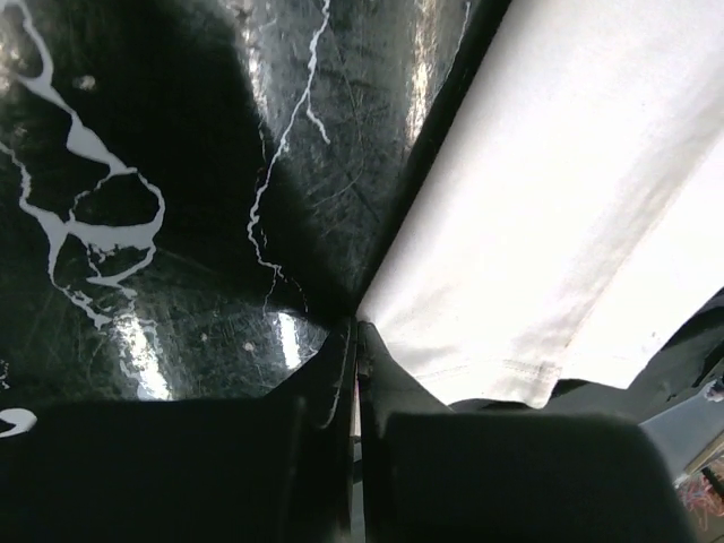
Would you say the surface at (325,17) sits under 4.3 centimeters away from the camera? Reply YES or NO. NO
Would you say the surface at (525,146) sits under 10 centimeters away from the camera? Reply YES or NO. NO
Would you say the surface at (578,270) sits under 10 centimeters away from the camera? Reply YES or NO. NO
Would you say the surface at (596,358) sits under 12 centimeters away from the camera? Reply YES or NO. NO
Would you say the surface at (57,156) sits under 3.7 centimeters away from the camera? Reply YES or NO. NO
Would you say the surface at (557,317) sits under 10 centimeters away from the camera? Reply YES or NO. NO
